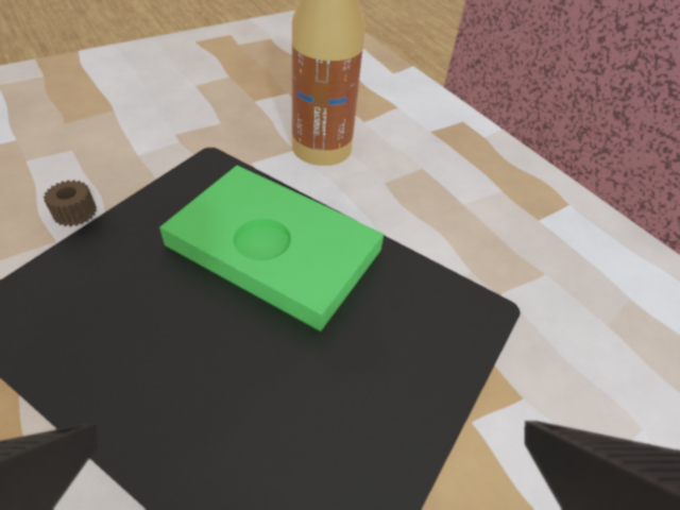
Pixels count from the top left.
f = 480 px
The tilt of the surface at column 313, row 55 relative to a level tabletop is 89 degrees.
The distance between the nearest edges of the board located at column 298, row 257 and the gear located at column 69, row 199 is 58 millimeters.
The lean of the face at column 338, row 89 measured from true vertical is 0 degrees.
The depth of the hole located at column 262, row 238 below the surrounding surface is 7 millimeters.
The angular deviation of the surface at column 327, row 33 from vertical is 21 degrees.
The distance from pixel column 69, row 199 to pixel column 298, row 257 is 156 millimeters.
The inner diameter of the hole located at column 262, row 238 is 36 millimeters.
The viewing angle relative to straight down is 42 degrees.
